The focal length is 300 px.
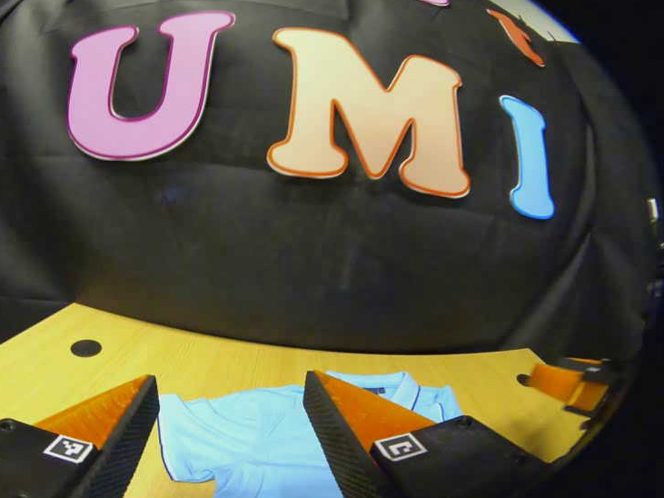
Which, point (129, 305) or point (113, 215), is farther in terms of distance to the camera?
point (129, 305)

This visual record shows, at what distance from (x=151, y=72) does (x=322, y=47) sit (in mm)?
272

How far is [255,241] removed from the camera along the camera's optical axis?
1.312 feet

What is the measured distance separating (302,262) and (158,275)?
0.228m

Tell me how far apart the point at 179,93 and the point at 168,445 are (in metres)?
0.498

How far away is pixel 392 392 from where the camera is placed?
1.216 feet

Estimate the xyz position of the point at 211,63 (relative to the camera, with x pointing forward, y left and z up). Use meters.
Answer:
(0.316, 0.145, 0.312)

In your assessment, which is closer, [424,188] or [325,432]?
[325,432]

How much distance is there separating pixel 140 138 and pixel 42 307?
0.443 meters

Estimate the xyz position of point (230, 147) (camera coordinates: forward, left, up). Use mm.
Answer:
(358, 131, 160)

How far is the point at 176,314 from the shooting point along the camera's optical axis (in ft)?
1.366

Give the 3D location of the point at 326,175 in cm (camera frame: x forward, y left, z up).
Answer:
(38.8, 0.3, 11.2)

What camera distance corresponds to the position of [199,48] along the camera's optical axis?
0.299m

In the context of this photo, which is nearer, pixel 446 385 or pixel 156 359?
pixel 156 359

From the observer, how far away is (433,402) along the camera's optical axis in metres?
0.348

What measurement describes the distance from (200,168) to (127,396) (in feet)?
1.147

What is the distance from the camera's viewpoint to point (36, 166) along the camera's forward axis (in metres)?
0.284

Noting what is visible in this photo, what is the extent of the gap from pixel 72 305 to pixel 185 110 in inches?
18.10

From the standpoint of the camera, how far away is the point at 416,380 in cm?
42.5

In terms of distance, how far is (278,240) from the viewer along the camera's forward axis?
40.6cm

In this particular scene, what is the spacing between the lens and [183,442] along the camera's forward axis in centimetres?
19.8
